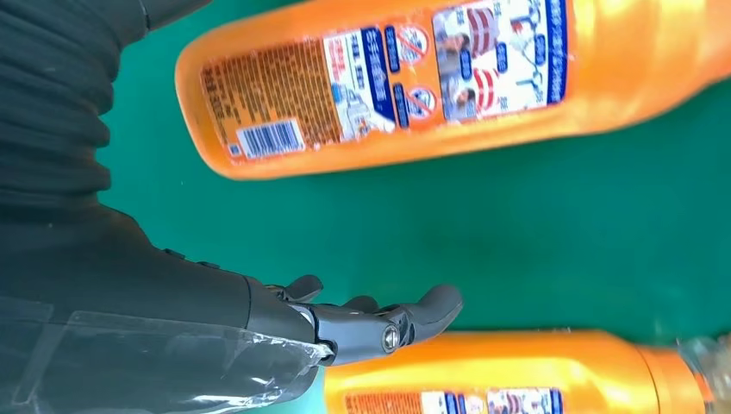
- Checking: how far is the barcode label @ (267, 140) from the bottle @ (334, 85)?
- about 0.045 m
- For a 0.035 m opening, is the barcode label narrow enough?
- yes
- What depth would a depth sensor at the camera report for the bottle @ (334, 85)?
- about 0.169 m
